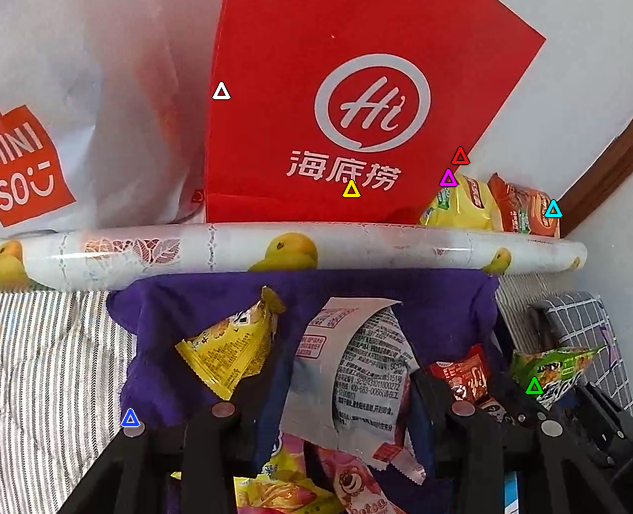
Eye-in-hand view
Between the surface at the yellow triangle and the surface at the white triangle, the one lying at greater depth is the surface at the yellow triangle.
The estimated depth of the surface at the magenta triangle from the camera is 10.5 inches.
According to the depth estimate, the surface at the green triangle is 5.3 inches from the camera.
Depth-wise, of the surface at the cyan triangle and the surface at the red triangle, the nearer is the surface at the red triangle.
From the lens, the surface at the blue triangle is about 5.4 inches away.
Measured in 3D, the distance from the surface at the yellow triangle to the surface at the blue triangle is 9.5 inches.
